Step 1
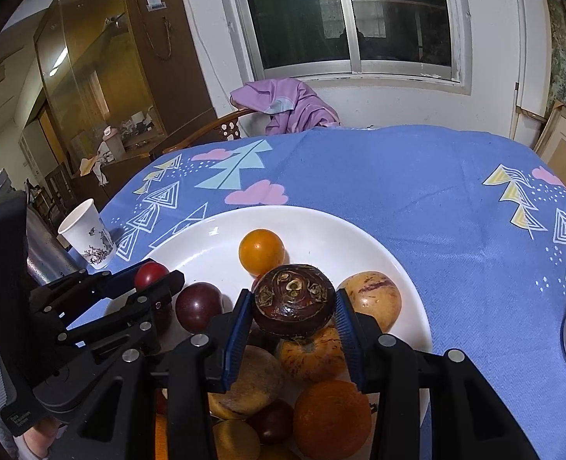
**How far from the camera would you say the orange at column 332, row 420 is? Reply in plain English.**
Looks like 7.7 centimeters.

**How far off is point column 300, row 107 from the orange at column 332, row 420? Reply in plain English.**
My estimate is 92.0 centimeters.

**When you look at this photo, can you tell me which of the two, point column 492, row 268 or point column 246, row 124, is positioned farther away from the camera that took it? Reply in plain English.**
Point column 246, row 124 lies farther out.

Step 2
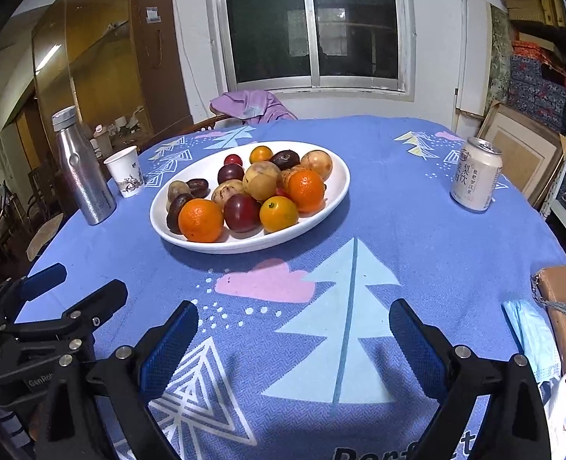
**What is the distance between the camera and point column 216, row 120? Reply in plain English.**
Around 113.6 centimeters.

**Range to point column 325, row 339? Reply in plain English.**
About 16.4 centimeters.

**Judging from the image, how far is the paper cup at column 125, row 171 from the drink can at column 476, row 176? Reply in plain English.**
~55.6 centimeters

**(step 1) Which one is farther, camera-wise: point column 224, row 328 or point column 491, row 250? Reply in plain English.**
Looks like point column 491, row 250.

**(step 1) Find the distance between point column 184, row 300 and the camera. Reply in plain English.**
Roughly 15.6 centimeters.

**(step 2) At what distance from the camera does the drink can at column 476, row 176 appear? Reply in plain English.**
22.4 centimeters or so.

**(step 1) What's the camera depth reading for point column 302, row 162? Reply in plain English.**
Estimated at 32.8 centimeters.

